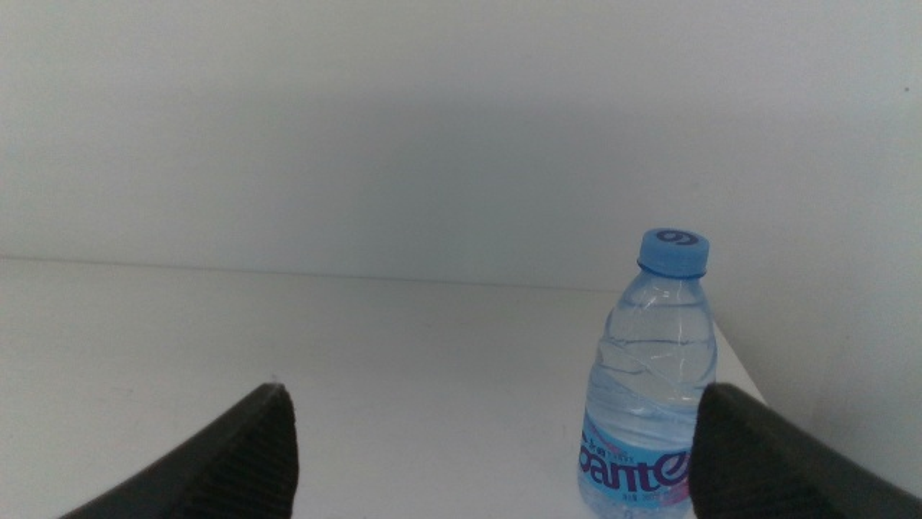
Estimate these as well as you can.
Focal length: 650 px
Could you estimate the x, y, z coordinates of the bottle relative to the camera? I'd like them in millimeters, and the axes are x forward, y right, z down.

(323, 96, 53)

